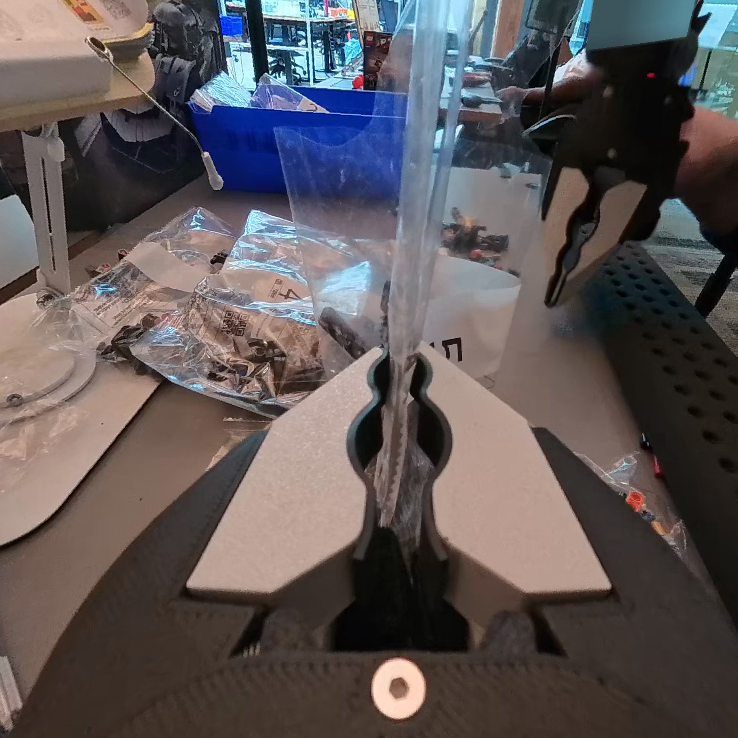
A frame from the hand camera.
**what is distance of the surface at <61, 61> to the camera
A: 163 mm B: 488 mm C: 235 mm D: 338 mm**
C: 235 mm

**How far away does the surface at <81, 516> sit from the point where this was shot?
A: 227 mm B: 448 mm**
A: 227 mm

**i need the depth for the surface at <634, 116>
A: 209 mm B: 414 mm C: 294 mm D: 149 mm**
C: 294 mm

**Could you work out the distance between the surface at <634, 116> and the surface at <81, 516>?
A: 654 mm B: 420 mm C: 269 mm**
B: 420 mm

**Of the surface at <79, 489> and the surface at <232, 97>, is the latter farther from the camera?
A: No B: Yes**
B: Yes

**Find the depth of the surface at <35, 47>.
A: 59 mm B: 224 mm C: 144 mm D: 92 mm**
B: 224 mm

